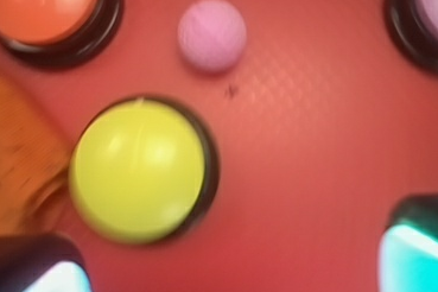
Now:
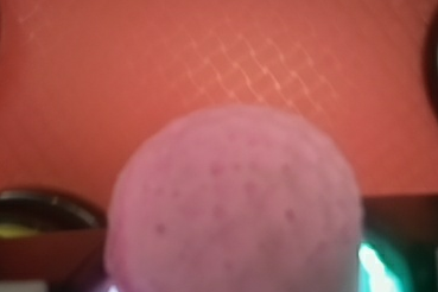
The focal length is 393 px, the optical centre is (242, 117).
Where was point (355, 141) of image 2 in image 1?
[348, 70]
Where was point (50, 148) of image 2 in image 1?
[157, 83]
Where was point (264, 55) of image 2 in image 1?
[286, 21]
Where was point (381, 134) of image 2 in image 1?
[364, 65]
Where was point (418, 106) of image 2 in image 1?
[386, 46]
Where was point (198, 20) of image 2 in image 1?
[245, 3]
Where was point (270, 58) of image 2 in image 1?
[290, 22]
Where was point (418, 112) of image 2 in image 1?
[386, 50]
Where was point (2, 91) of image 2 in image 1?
[126, 51]
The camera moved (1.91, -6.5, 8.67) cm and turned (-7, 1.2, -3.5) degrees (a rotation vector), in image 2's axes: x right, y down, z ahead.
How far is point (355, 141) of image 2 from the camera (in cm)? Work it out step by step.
Same point in image 1: (348, 70)
Lens distortion: small
With the camera's turn undone = (348, 70) rotated by (7, -1.2, 3.5) degrees = (346, 27)
Disparity in y = 27 - 141 = -114 px
Pixels from centre = 27 - 117 = -90 px
Depth = (focal length · move down - pixels from centre · move ahead) / disparity = (393 · (-6.5) - (-90) · 8.67) / (-114) = (-2554.5 - (-780.3)) / (-114) = -1774.2 / (-114) = 15.6 cm
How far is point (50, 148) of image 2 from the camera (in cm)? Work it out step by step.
Same point in image 1: (157, 83)
Lens distortion: small
With the camera's turn undone = (157, 83) rotated by (7, -1.2, 3.5) degrees = (150, 28)
Disparity in y = 28 - 148 = -120 px
Pixels from centre = 28 - 117 = -89 px
Depth = (focal length · move down - pixels from centre · move ahead) / disparity = (393 · (-6.5) - (-89) · 8.67) / (-120) = (-2554.5 - (-771.63)) / (-120) = -1782.87 / (-120) = 14.9 cm
